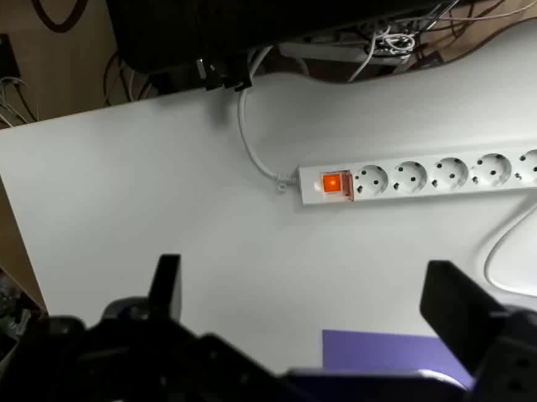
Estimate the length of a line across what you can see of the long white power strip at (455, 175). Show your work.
Actual size ≈ 4.7 cm
Edges: (454, 153), (457, 193)
Size in the image = sqrt((457 - 454)^2 + (193 - 153)^2) = 40 px
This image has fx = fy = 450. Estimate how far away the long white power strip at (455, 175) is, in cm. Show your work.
Distance from the camera = focal length * actual size / size in the image = 450 * 4.7 / 40 = 52.9 cm
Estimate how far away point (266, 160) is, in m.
0.601
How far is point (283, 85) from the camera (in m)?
0.565
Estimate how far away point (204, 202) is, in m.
0.646
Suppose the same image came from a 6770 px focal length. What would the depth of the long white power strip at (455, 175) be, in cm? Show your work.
Distance from the camera = focal length * actual size / size in the image = 6770 * 4.7 / 40 = 795.5 cm
